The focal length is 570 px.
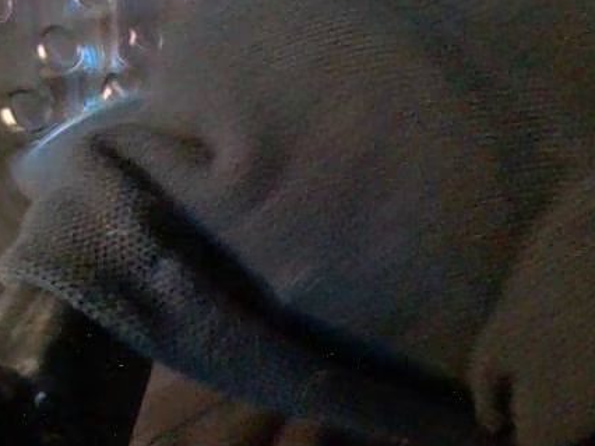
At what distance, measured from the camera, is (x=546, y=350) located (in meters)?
0.065

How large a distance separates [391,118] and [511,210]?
1.7 centimetres

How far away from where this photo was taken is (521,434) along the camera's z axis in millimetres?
70

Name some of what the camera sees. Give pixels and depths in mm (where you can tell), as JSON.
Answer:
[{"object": "grey knit garment", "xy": [397, 167], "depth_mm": 64}, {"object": "perforated steel drum", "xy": [49, 16]}]

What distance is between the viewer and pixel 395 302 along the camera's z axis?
0.224 ft

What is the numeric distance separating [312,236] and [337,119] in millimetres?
14

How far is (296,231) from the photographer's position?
2.56 inches

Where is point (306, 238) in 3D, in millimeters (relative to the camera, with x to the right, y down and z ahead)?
(1, 2, 65)

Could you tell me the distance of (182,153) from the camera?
0.065 metres

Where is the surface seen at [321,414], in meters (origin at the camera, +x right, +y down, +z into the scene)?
(0.003, 0.025, 0.074)

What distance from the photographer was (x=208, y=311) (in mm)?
65

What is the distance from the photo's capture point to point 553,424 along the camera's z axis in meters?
0.067

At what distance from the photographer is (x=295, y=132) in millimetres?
65

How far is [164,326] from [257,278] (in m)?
0.012

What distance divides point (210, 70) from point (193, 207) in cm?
1.7
